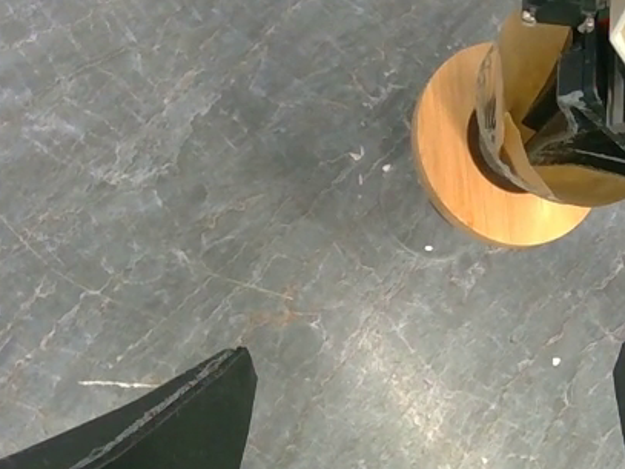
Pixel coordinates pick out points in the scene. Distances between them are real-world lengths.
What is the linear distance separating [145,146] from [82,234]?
0.071m

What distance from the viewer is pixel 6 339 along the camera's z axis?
1.460ft

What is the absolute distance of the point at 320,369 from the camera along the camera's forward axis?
47.2 centimetres

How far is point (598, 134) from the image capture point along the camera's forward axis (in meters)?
0.265

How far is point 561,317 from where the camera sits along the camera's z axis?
0.511m

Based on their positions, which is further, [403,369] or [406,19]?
[406,19]

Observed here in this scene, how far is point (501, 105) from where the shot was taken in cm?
29.7

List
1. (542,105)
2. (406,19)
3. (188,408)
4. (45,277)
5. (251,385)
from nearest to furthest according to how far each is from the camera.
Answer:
(188,408)
(251,385)
(542,105)
(45,277)
(406,19)

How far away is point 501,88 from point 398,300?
22.8 cm

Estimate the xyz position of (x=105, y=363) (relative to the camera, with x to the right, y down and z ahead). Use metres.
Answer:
(-0.129, 0.083, 0.451)

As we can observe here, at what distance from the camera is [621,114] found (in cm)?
23.1

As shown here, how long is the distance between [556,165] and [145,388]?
0.989 ft

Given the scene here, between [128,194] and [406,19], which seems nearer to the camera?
[128,194]

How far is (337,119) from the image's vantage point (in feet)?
1.667

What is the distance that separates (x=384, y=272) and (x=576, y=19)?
303 millimetres

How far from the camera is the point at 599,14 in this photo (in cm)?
21.9

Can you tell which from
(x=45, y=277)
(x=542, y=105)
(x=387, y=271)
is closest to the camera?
(x=542, y=105)

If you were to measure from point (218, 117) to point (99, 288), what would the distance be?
141 millimetres

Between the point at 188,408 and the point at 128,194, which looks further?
the point at 128,194

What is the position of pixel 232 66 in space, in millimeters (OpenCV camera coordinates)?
(-54, -119, 501)

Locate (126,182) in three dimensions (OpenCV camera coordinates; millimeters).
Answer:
(-120, -34, 475)

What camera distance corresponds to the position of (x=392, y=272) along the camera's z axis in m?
0.495
